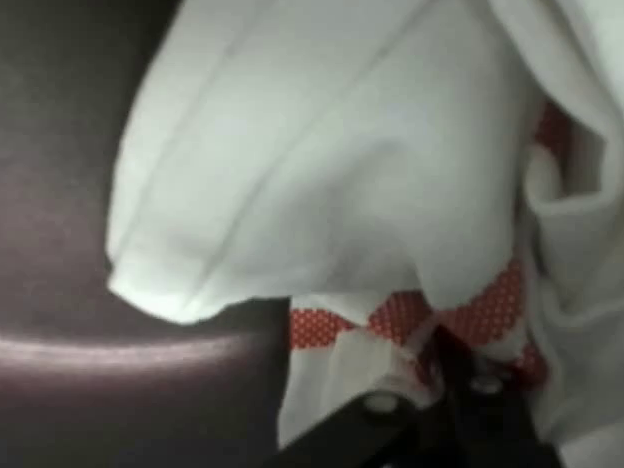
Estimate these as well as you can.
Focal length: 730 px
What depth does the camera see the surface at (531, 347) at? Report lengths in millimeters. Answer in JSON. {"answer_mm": 128}
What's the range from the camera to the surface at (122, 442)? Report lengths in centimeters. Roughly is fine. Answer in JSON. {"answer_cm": 20}
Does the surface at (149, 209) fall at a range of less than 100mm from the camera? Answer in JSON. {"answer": false}
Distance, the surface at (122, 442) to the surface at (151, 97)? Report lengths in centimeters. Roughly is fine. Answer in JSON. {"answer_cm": 11}
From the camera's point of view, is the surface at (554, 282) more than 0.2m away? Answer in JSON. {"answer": false}
